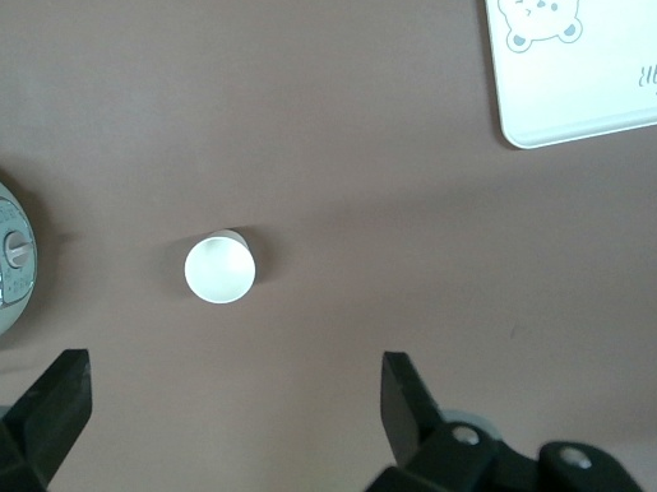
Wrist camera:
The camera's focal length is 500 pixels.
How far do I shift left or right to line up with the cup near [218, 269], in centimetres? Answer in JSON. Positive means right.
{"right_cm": -4.3}
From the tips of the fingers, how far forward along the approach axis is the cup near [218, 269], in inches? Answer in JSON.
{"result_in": 14.6}
